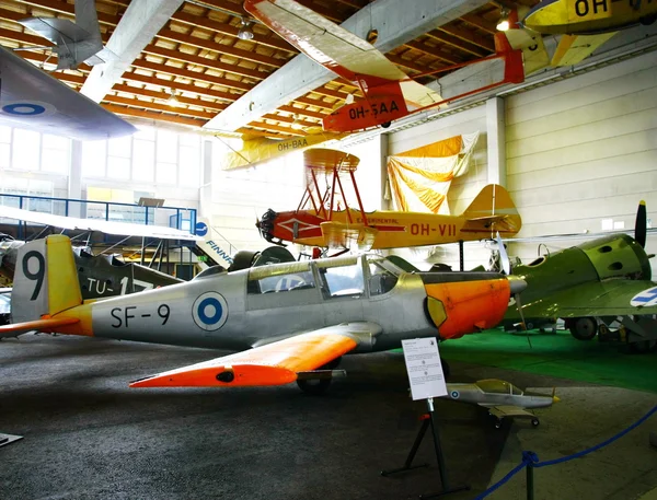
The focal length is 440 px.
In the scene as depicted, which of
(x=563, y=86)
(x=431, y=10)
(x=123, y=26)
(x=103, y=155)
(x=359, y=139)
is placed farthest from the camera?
(x=103, y=155)

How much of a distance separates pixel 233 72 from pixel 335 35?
632 cm

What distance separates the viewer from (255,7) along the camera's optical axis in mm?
7355

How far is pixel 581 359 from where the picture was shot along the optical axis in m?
7.27

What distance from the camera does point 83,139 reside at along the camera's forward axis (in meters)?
6.04

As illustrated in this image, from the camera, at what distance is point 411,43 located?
12.4m

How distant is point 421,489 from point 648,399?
3.49m

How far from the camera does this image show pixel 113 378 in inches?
241

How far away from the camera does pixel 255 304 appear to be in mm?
5711

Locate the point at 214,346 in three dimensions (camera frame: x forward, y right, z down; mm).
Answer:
(5844, -1506, 1268)

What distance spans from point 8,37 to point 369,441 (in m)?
12.7

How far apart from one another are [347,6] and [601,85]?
7183 millimetres

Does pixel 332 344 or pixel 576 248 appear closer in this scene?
pixel 332 344

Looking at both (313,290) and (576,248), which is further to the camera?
(576,248)

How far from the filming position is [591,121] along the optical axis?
12.1m

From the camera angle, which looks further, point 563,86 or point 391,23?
point 563,86

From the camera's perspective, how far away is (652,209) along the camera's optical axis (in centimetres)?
1083

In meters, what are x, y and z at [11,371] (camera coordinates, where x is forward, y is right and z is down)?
(6.60, -4.71, 1.81)

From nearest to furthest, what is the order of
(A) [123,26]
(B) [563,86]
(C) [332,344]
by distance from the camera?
1. (C) [332,344]
2. (A) [123,26]
3. (B) [563,86]

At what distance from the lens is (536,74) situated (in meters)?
13.0

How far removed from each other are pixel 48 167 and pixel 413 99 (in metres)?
18.1

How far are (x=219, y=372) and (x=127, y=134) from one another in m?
4.07

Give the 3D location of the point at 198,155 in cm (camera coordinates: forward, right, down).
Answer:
(2508, -733, -532)
